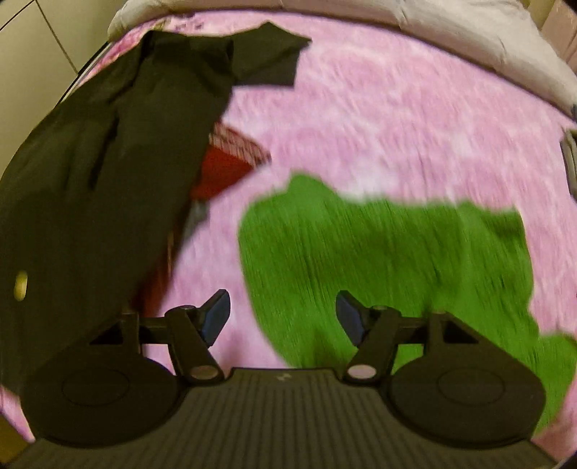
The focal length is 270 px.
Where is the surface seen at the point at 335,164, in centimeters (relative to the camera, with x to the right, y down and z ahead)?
(6.6, -8.2, 32.9)

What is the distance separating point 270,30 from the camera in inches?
16.92

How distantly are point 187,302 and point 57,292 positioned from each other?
0.457 ft

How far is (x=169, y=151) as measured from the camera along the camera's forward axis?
0.28m

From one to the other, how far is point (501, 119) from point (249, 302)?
591mm

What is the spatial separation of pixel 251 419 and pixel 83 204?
9.39 inches

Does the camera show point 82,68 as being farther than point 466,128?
Yes

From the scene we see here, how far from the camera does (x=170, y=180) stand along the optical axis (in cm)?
26.5

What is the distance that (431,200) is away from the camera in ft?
1.03

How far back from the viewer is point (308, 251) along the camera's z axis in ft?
0.79

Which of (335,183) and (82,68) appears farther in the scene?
(82,68)

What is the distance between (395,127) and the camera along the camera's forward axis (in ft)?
1.17

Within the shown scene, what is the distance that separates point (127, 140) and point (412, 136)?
391 mm

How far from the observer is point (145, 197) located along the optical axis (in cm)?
24.7

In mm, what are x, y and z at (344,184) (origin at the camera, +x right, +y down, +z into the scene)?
(75, -55, 319)

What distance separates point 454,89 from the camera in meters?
0.40

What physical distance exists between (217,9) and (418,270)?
27.61 inches

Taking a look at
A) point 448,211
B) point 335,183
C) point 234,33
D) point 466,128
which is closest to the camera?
point 448,211

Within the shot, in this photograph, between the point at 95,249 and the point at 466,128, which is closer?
the point at 95,249

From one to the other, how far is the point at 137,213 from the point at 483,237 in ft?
1.23

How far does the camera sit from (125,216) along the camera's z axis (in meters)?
0.22

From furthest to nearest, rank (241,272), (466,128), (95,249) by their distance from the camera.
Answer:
1. (466,128)
2. (241,272)
3. (95,249)

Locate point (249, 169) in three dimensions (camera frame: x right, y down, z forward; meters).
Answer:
(-0.041, -0.072, 0.317)
